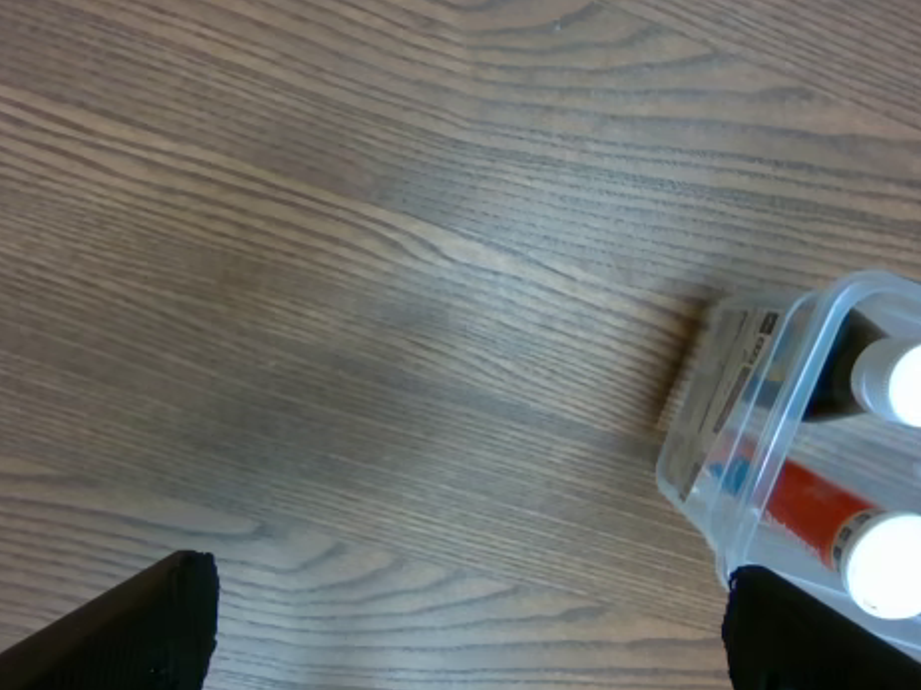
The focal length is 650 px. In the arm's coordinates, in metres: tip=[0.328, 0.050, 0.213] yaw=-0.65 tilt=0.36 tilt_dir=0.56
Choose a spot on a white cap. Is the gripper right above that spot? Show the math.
White cap: at (912, 383)
Going straight down, the gripper lands at: (407, 372)
Gap right in the picture ~ 0.164 m
Gap up in the picture ~ 0.012 m
Picture right, in the arm's axes = (cos(yaw), sin(yaw)) = (cos(-0.65), sin(-0.65)) = (0.796, -0.605)
Picture up, in the arm's axes = (-sin(yaw), cos(yaw)) = (0.605, 0.796)
Move = gap right * picture right + gap up * picture up = 0.164 * (0.796, -0.605) + 0.012 * (0.605, 0.796) = (0.138, -0.090) m
Target = tip + move = (0.328, 0.050) + (0.138, -0.090) = (0.466, -0.040) m
Distance to move = sqrt(0.138**2 + (-0.090)**2) = 0.165 m
Lined up (within 0.02 m)? 0.165 >= 0.02, so no
